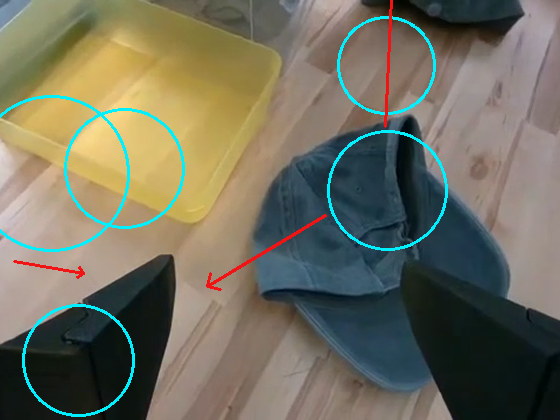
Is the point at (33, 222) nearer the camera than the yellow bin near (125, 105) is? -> yes
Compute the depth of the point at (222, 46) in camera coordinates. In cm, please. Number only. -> 39.3
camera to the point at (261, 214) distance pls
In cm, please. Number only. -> 34.9
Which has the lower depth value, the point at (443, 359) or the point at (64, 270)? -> point at (443, 359)
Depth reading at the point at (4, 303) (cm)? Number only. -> 30.8
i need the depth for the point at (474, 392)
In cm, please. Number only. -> 7.8
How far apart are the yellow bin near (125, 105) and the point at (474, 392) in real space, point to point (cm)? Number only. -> 41.7
